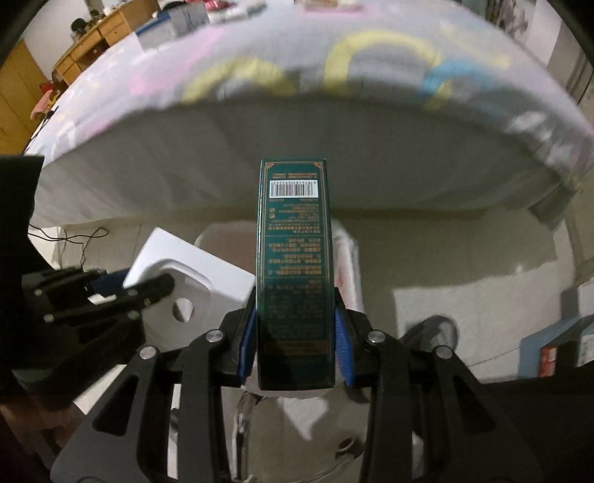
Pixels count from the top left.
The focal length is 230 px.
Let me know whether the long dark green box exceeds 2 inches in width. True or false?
False.

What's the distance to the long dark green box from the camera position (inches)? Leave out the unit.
4.2

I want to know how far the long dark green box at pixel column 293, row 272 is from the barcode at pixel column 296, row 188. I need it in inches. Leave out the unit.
1.7

